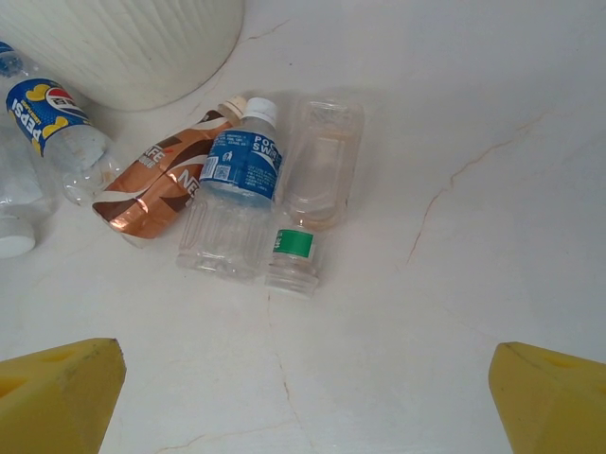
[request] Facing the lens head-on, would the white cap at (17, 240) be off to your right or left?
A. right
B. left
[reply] A. right
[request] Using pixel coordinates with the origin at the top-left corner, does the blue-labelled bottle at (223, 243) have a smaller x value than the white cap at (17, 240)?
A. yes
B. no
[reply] B. no
